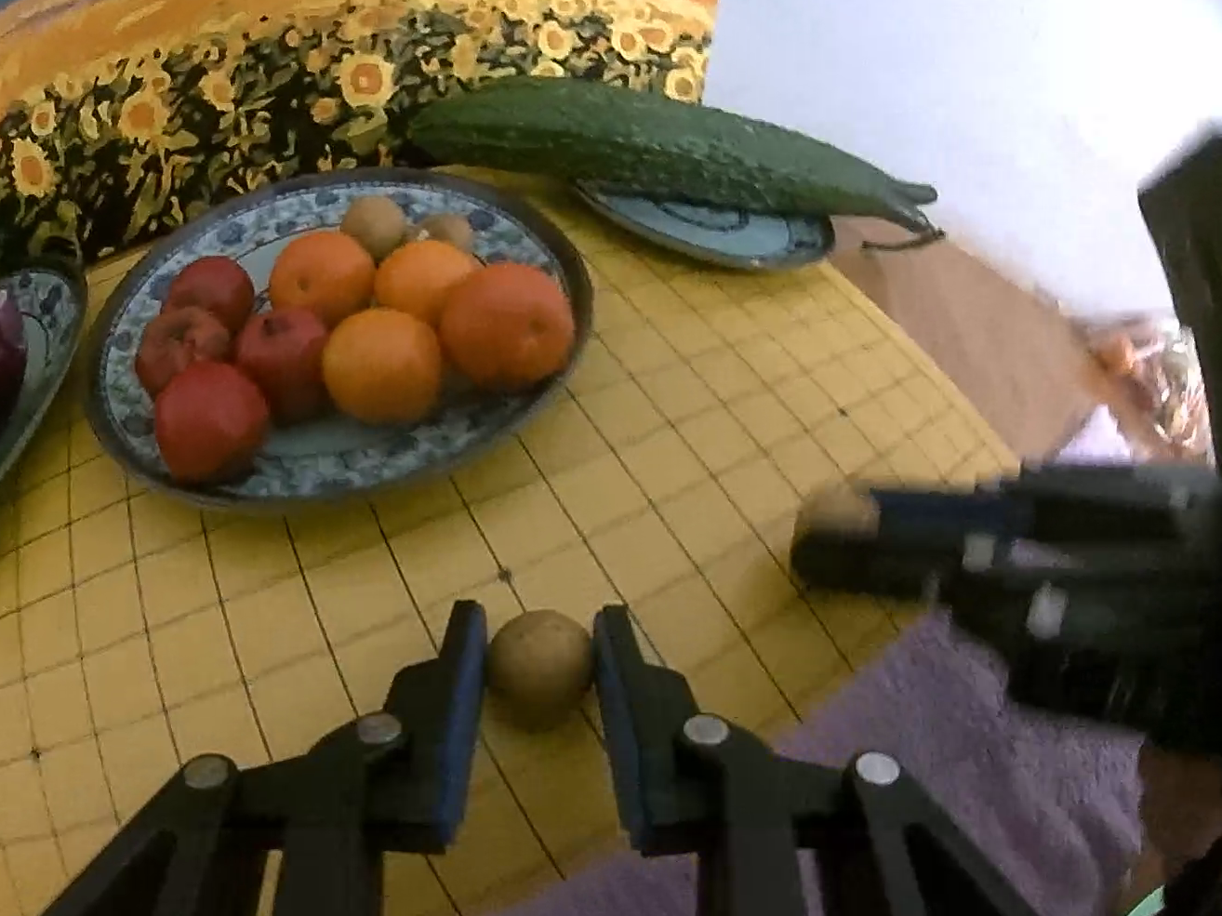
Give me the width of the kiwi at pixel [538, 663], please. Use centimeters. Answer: 2.3 cm
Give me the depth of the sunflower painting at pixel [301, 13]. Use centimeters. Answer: 18.2 cm
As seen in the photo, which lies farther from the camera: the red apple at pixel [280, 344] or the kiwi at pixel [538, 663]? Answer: the red apple
